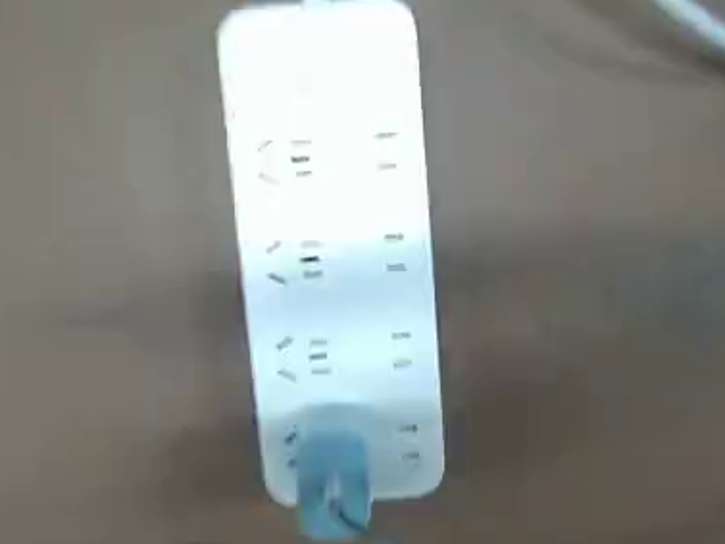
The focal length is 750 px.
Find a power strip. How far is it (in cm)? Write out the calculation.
Location: (324, 106)
Edge pixels: (313, 1), (352, 440)
Size in the image = sqrt((352 - 313)**2 + (440 - 1)**2) = 441 px
True size ~ 18.5 cm
Distance = focal length * true size / size in the image = 750 * 18.5 / 441 = 31.5 cm
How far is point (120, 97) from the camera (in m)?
0.324
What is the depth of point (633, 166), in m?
0.332
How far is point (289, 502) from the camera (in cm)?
33.5
